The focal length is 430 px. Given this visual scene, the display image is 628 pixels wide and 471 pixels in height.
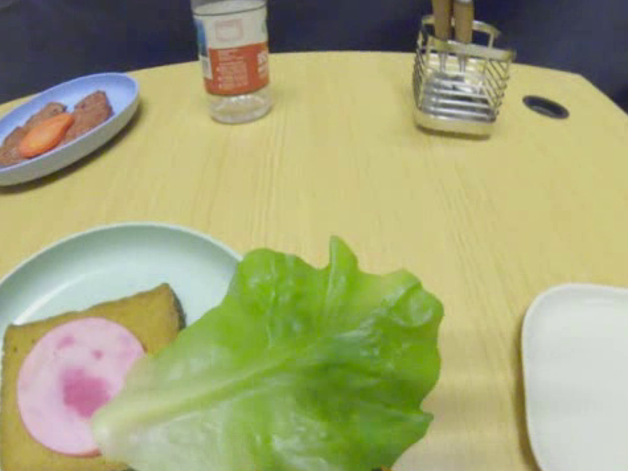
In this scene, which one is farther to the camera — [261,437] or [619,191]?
[619,191]

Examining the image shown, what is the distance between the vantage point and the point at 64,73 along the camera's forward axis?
1.941 feet

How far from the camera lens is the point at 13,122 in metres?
0.402

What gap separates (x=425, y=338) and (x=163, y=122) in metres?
0.367

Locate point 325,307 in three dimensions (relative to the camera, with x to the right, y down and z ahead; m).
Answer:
(0.005, 0.033, 0.171)

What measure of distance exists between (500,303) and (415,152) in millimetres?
176

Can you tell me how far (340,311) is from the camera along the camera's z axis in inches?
6.62

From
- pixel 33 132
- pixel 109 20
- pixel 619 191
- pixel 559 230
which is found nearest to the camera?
pixel 559 230

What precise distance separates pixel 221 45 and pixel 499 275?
0.972 ft

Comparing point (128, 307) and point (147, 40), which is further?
point (147, 40)

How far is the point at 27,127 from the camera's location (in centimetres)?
38.6

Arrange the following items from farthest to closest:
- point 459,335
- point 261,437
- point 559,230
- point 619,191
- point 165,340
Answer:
point 619,191, point 559,230, point 459,335, point 165,340, point 261,437

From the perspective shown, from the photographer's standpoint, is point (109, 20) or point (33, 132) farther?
point (109, 20)

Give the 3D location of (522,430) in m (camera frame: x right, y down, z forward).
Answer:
(0.102, 0.106, 0.168)

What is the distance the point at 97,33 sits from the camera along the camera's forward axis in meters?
0.555

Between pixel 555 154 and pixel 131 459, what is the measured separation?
1.399ft

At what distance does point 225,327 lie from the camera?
0.172 meters

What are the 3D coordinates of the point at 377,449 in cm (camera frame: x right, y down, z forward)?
(2.4, 9.2, 14.1)

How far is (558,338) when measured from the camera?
204mm

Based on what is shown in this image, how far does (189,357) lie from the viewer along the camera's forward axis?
16.4 cm

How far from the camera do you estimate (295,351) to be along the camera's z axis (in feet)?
0.522

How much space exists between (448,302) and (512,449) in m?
0.102

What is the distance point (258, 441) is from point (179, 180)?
0.813 ft
